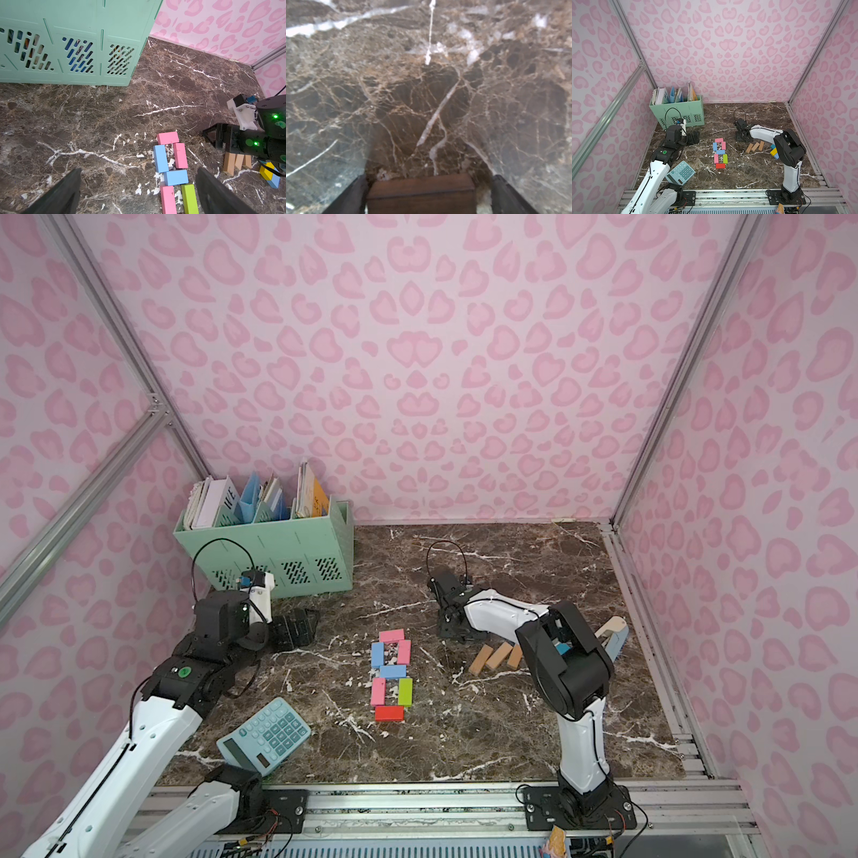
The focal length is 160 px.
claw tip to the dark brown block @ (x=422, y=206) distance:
1.3 cm
